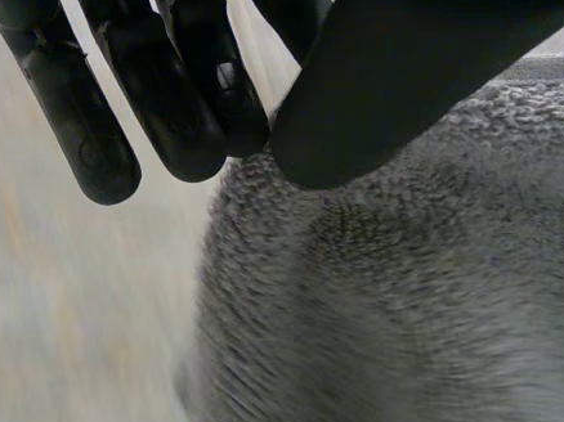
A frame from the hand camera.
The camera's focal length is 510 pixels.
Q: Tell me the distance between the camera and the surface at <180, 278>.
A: 0.605m
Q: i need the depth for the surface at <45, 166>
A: 0.615m
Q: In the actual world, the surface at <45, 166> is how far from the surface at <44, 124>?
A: 0.059m
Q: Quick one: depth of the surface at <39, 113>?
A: 0.631m
